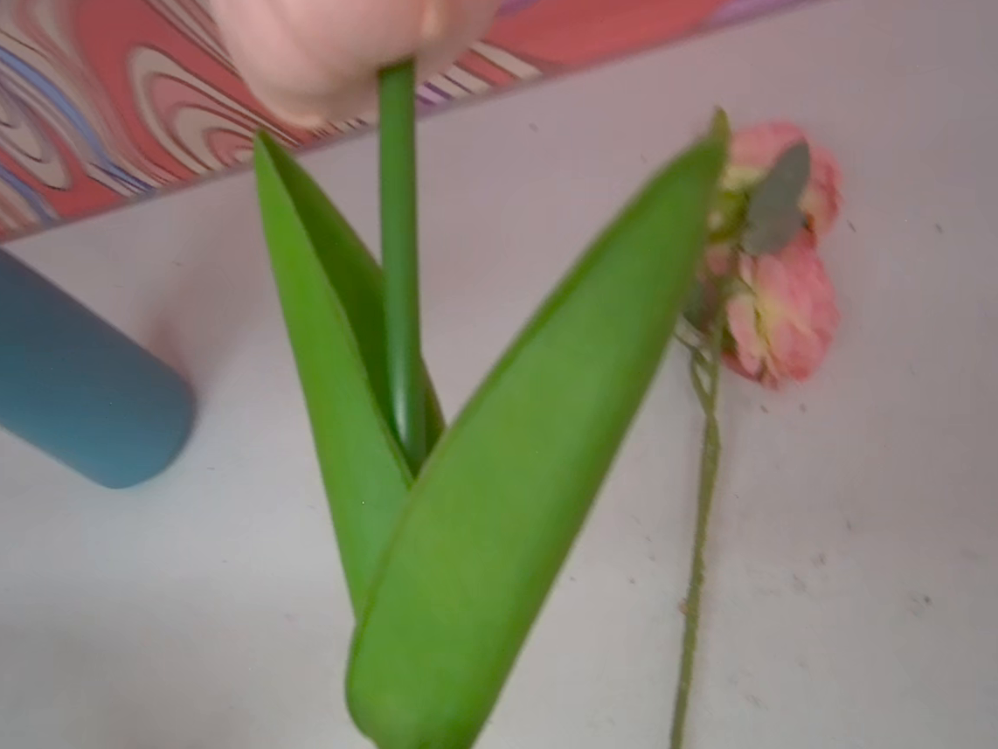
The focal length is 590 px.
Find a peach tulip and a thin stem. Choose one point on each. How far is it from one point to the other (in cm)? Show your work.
Peach tulip: pixel (331, 0), depth ≈ 7.2 cm
Thin stem: pixel (401, 259), depth ≈ 8.3 cm
Gap across the image ≈ 2.7 cm
Depth gap = 8.3 - 7.2 = 1.1 cm
Distance = sqrt(gap across the image^2 + depth gap^2) = sqrt(2.7^2 + 1.1^2) = 2.9 cm
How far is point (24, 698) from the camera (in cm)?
41.9
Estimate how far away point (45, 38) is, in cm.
50.3
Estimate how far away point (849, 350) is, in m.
0.318
